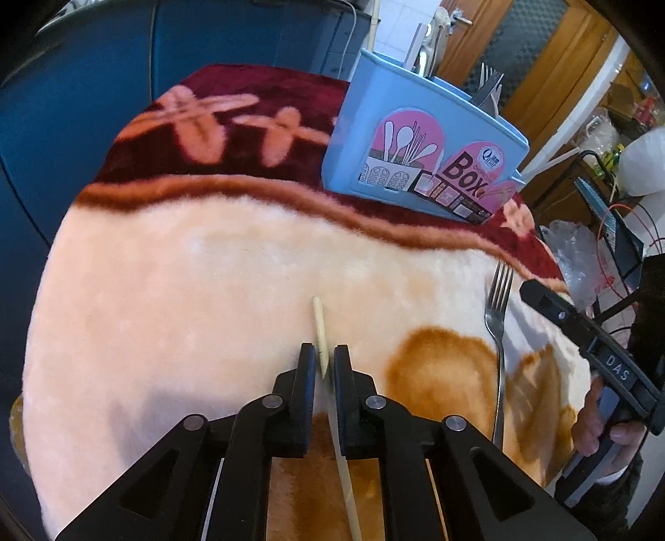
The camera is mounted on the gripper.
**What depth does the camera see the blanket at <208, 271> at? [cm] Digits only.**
12.8

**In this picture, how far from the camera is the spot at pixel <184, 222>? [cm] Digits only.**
13.6

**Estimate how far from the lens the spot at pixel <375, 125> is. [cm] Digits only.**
14.0

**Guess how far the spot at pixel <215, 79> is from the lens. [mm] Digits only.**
243

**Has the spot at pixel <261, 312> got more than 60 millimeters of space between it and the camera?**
yes

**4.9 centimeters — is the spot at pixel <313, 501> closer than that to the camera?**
no

